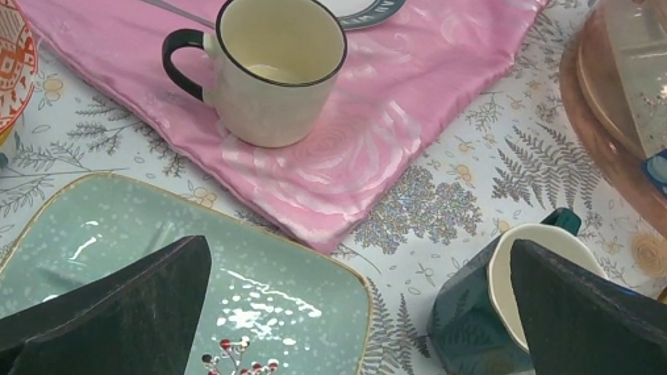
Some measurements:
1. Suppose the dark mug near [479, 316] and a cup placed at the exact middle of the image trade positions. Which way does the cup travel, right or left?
right
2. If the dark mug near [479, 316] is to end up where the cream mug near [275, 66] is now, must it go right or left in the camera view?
left
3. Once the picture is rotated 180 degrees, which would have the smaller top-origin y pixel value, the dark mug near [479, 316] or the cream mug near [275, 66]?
the dark mug
